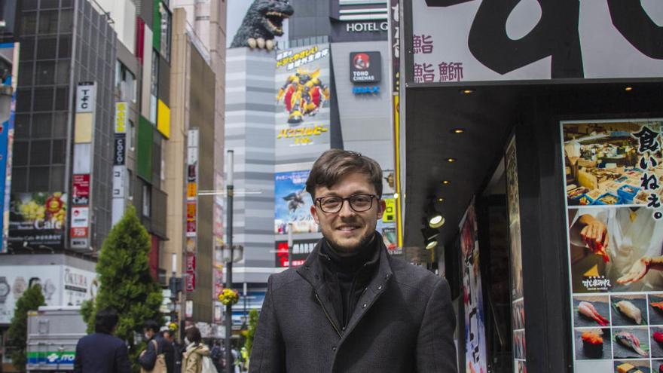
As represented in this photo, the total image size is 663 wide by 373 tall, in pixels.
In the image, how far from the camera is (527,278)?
654 cm

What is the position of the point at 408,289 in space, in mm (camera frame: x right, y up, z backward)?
(240, -321, -2729)

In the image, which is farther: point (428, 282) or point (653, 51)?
point (653, 51)

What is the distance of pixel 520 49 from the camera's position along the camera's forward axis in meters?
6.29

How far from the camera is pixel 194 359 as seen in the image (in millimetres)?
13758

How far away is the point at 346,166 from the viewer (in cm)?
275

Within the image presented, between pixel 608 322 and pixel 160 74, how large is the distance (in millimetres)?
62563

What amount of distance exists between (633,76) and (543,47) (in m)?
0.65

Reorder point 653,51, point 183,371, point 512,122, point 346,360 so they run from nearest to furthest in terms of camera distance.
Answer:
point 346,360 < point 653,51 < point 512,122 < point 183,371

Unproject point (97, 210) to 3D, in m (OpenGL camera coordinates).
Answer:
(-12.59, -1.30, -47.28)

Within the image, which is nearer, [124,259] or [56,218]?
[124,259]

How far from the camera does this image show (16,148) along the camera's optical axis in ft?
147

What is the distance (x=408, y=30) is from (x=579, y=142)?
1.50m

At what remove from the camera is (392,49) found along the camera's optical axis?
15.3 meters

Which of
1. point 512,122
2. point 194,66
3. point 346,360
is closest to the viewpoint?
point 346,360

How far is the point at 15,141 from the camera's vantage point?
4472cm

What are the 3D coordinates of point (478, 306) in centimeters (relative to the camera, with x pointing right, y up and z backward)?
(190, -154, -1130)

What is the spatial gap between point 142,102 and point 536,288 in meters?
56.4

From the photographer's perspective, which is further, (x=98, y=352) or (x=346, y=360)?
(x=98, y=352)

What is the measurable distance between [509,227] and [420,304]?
16.5 ft

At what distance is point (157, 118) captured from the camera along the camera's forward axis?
6475cm

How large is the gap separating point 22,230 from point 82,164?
443 cm

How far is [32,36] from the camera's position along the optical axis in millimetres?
45969
